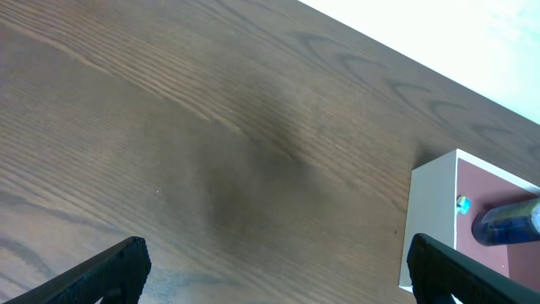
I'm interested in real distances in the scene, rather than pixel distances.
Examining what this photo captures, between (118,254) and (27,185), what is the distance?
327 mm

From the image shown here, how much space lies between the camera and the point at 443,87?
571mm

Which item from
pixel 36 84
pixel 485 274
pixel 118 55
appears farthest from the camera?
pixel 118 55

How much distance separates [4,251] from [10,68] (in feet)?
0.77

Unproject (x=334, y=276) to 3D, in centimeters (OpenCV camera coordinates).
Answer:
(8.2, 16.3, 35.9)

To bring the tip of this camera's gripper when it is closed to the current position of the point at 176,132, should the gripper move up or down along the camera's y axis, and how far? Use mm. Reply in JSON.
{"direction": "up", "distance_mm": 62}

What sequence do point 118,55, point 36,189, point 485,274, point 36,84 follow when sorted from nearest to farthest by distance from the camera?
point 485,274 → point 36,189 → point 36,84 → point 118,55

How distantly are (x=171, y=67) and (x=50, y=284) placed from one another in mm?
407

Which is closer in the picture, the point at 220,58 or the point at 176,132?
the point at 176,132

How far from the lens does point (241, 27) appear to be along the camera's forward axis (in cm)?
49.4

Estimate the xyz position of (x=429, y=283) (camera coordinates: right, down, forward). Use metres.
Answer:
(0.045, 0.037, 0.078)

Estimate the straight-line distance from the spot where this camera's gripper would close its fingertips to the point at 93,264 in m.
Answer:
0.05

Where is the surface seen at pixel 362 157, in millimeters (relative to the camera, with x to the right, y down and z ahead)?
(146, 8, 446)

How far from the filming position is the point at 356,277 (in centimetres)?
36.6

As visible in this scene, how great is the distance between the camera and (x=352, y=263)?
372 mm

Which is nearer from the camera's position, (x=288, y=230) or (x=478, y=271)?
(x=478, y=271)

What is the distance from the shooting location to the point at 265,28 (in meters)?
0.51

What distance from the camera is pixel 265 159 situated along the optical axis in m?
0.40

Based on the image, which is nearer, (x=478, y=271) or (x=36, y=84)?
(x=478, y=271)

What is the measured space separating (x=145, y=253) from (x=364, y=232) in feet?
1.16

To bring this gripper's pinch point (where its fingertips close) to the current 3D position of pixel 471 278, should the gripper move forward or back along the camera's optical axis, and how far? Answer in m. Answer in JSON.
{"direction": "back", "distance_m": 0.031}

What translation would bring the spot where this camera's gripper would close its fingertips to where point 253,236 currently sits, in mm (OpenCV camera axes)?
(-23, 74, 258)

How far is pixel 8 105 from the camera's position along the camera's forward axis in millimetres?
339

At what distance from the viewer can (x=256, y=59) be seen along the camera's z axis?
1.553ft

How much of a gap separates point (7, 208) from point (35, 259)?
0.220ft

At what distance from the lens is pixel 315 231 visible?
1.238ft

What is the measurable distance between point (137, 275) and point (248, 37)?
46.6 centimetres
